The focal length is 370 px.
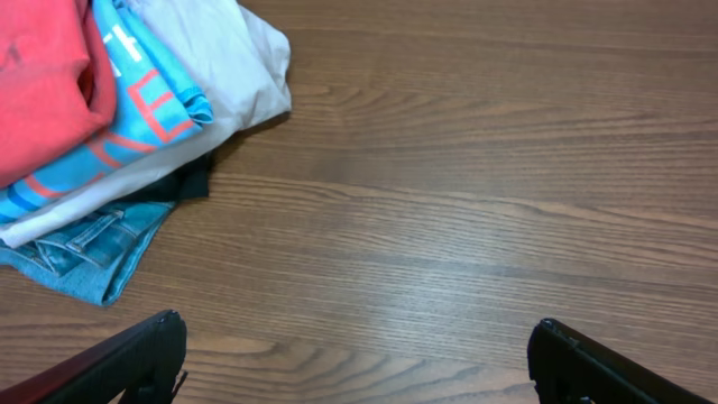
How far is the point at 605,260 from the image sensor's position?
13.79 inches

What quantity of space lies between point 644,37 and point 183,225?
585 mm

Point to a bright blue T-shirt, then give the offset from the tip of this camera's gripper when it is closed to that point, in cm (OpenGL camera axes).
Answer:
[136,108], offset (-17.4, 10.8, -18.7)

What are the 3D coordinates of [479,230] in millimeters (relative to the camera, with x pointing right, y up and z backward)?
(119, -27, -362)

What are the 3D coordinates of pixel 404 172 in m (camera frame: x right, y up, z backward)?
(0.047, 0.033, -0.386)

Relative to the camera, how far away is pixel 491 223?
0.365 meters

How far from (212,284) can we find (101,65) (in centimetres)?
20.5

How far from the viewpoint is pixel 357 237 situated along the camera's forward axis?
1.188 feet

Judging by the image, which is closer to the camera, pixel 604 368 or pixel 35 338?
pixel 604 368

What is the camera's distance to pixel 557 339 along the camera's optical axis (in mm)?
84

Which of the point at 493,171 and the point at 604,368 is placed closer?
the point at 604,368

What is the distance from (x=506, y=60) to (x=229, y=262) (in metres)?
0.391

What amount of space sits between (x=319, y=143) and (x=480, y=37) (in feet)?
0.805

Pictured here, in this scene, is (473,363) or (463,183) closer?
(473,363)

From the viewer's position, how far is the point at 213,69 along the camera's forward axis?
0.337 m

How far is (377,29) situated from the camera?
1.500 feet

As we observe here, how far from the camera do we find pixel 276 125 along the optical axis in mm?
409

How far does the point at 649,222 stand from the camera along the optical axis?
363 millimetres
